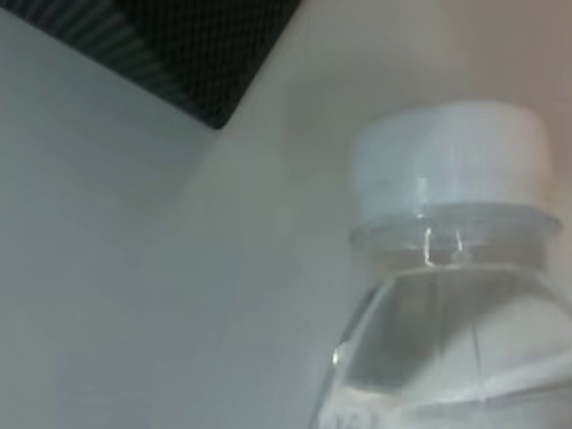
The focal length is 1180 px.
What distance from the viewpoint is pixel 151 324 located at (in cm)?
23.0

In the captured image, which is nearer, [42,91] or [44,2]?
[44,2]

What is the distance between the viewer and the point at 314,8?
0.240 meters

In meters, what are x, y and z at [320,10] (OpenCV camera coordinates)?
(0.007, -0.041, 0.239)

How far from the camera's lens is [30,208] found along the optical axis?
0.785 ft

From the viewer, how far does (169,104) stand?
9.41 inches

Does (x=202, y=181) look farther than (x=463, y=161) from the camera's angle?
Yes

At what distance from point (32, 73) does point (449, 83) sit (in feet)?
0.281

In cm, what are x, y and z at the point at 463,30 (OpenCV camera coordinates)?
(3.4, -3.6, 23.4)

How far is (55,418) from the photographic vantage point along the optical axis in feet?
0.752

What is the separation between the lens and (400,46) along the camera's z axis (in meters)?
0.235

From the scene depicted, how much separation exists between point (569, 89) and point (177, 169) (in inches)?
3.01

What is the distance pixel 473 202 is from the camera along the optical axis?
20.4 cm

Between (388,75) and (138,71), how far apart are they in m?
0.049

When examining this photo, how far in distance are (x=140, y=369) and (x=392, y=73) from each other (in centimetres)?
7.6

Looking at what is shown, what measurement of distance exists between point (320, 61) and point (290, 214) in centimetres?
3.2

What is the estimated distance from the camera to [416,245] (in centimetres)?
21.0

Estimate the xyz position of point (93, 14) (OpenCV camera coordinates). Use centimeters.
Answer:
(-3.1, -3.2, 19.1)

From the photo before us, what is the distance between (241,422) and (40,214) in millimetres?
59

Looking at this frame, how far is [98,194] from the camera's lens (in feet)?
0.780
